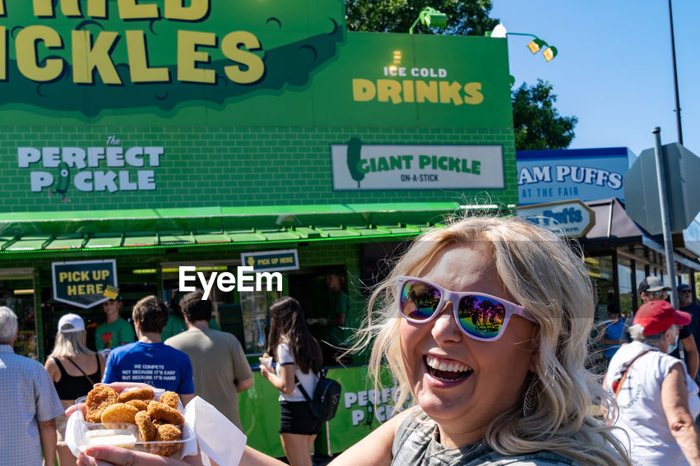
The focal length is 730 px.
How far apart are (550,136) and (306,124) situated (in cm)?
1750

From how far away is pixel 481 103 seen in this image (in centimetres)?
1134

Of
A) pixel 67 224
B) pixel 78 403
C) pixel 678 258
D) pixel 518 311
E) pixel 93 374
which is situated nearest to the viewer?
pixel 518 311

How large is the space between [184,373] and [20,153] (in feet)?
19.1

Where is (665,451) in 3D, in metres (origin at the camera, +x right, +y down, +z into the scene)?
(1.76, 1.23, 4.10)

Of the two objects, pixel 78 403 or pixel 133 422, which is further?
pixel 78 403

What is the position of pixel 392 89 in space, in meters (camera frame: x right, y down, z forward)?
(0.62, -2.10, 10.85)

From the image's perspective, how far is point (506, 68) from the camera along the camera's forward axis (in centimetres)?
1149

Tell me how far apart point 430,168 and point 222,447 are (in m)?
9.43

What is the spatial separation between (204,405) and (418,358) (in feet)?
1.75

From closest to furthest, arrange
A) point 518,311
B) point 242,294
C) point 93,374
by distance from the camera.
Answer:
point 518,311, point 93,374, point 242,294

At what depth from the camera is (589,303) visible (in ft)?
5.39

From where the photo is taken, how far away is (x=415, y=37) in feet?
35.9

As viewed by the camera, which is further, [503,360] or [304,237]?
[304,237]

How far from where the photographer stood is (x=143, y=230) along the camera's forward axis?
342 inches

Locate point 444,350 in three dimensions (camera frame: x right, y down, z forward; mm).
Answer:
(207, 259, 1593)

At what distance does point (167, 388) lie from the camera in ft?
15.7

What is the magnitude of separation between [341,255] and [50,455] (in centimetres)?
686

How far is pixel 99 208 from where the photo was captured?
9.56 metres

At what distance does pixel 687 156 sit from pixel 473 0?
19084 millimetres

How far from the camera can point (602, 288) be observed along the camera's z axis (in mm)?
16384

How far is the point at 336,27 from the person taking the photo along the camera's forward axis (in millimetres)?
10723

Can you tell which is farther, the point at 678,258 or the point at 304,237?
the point at 678,258
